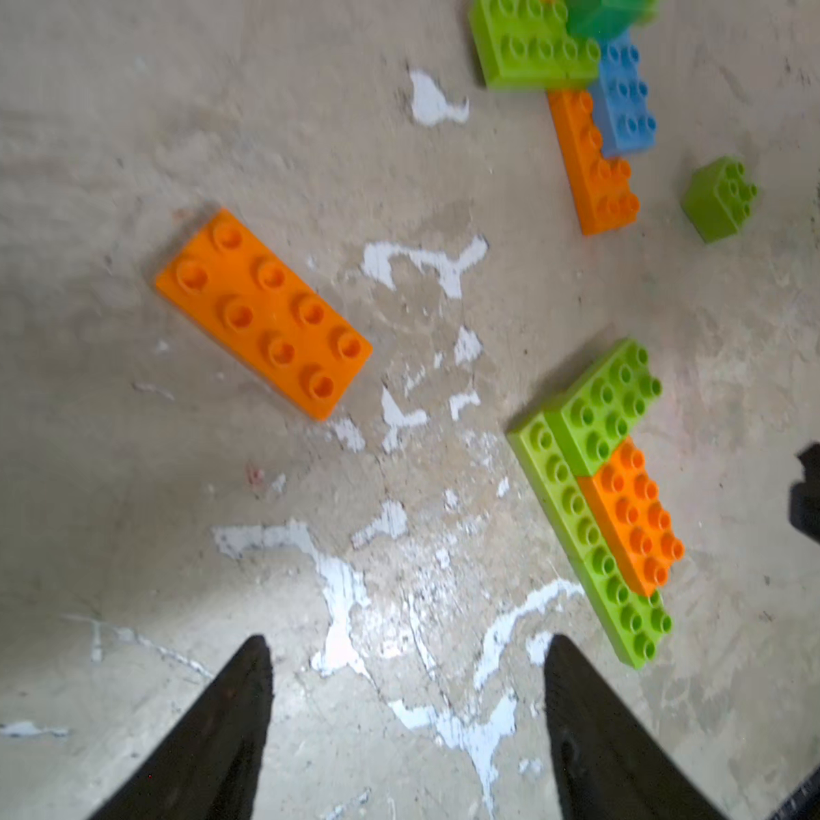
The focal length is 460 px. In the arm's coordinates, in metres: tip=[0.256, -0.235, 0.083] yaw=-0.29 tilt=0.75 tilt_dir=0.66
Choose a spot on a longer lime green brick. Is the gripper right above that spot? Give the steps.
Longer lime green brick: at (634, 619)
Spot straight below the gripper: (313, 583)
Gap right in the picture ≈ 0.154 m
Gap up in the picture ≈ -0.031 m
Picture right, in the arm's axes = (cos(yaw), sin(yaw)) = (cos(-0.29), sin(-0.29)) = (0.958, -0.286)
Picture up, in the arm's axes = (-sin(yaw), cos(yaw)) = (0.286, 0.958)
Move = gap right × picture right + gap up × picture up = 0.154 × (0.958, -0.286) + (-0.031) × (0.286, 0.958) = (0.139, -0.074) m
New position = tip + move = (0.256, -0.235) + (0.139, -0.074) = (0.395, -0.309) m
Distance to move = √(0.139² + (-0.074)²) = 0.157 m
Lined up (within 0.02 m)? 0.157 ≥ 0.02, so no
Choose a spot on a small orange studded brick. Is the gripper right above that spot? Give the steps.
Small orange studded brick: at (620, 493)
Spot straight below the gripper: (313, 583)
Gap right in the picture ≈ 0.136 m
Gap up in the picture ≈ 0.025 m
Picture right, in the arm's axes = (cos(yaw), sin(yaw)) = (cos(-0.29), sin(-0.29)) = (0.958, -0.286)
Picture up, in the arm's axes = (-sin(yaw), cos(yaw)) = (0.286, 0.958)
Move = gap right × picture right + gap up × picture up = 0.136 × (0.958, -0.286) + 0.025 × (0.286, 0.958) = (0.137, -0.015) m
New position = tip + move = (0.256, -0.235) + (0.137, -0.015) = (0.393, -0.250) m
Distance to move = √(0.137² + (-0.015)²) = 0.138 m
Lined up (within 0.02 m)? 0.138 ≥ 0.02, so no
